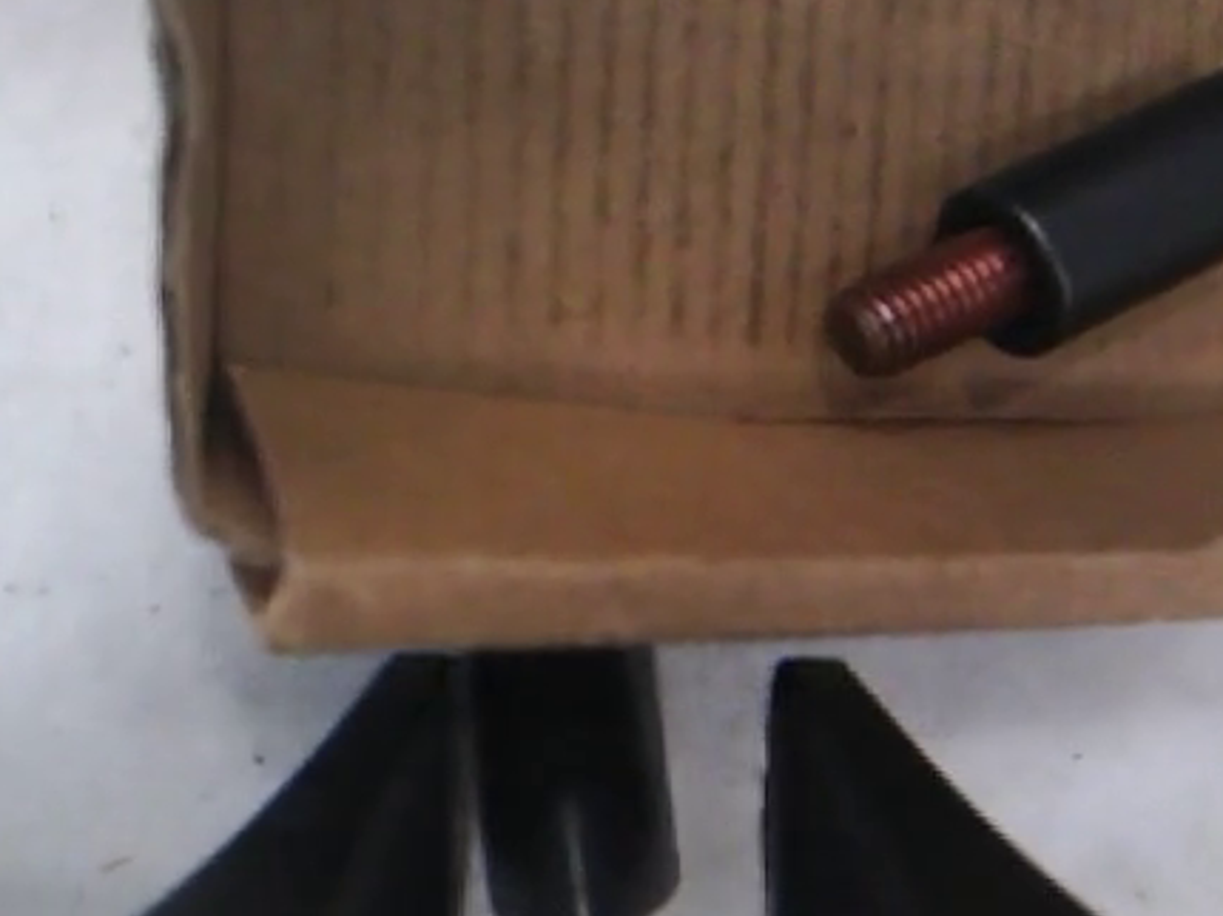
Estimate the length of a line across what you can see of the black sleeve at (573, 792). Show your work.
Real span: about 1.7 cm
Endpoints: (479, 802), (669, 782)
Span in the image = sqrt((669 - 479)^2 + (802 - 782)^2) = 191 px
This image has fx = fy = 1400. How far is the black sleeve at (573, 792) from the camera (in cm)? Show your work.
Distance = focal length * real span / span in the image = 1400 * 1.7 / 191 = 12.5 cm
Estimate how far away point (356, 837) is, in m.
0.086
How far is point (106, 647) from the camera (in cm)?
11.9
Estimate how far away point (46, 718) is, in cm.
11.7
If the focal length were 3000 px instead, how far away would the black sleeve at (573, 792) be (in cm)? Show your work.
Distance = focal length * real span / span in the image = 3000 * 1.7 / 191 = 26.7 cm
